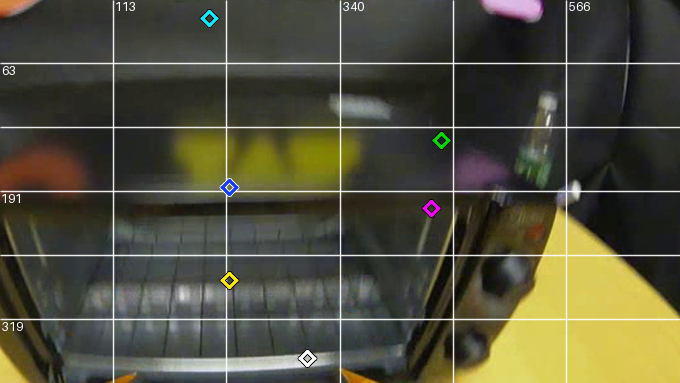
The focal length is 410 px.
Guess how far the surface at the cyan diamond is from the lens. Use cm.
about 51.6 centimeters

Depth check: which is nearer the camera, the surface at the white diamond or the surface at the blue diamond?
the surface at the blue diamond

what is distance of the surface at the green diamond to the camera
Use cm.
about 27.6 centimeters

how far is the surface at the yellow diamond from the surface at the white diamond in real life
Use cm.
about 10.3 centimeters

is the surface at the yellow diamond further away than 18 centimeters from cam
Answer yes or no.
yes

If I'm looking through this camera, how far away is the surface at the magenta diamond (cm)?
about 18.7 centimeters

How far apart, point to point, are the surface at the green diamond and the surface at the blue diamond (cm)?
about 16.8 centimeters

